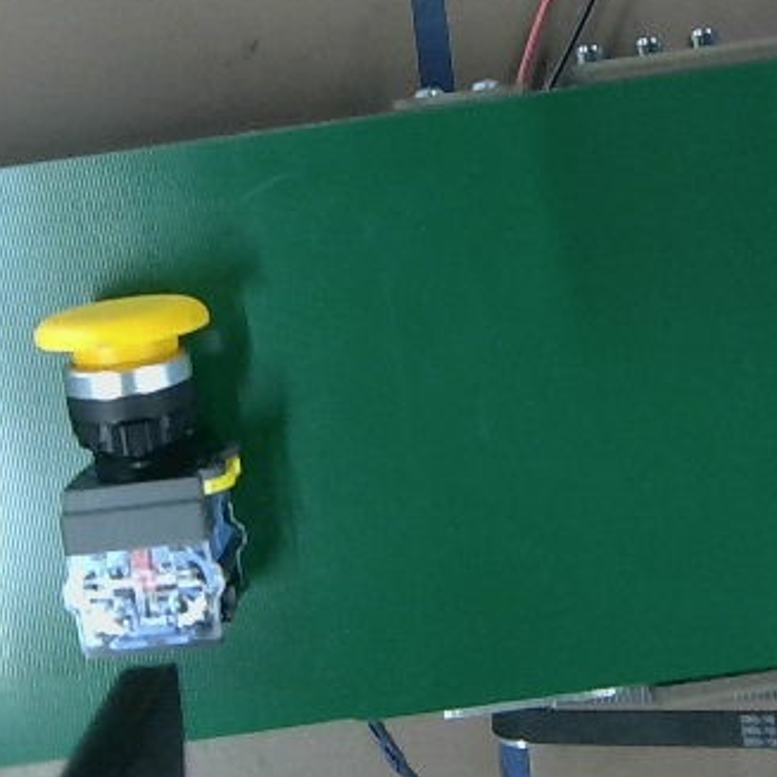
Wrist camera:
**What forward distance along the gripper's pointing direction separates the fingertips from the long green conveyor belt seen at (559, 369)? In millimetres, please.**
118 millimetres.

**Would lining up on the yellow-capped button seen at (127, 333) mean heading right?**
No.

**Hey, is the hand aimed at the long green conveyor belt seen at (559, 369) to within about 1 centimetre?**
No.

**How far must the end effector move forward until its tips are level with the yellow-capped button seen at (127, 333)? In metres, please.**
0.102 metres.

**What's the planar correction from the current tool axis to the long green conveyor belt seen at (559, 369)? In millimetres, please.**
20 millimetres right, 24 millimetres up.

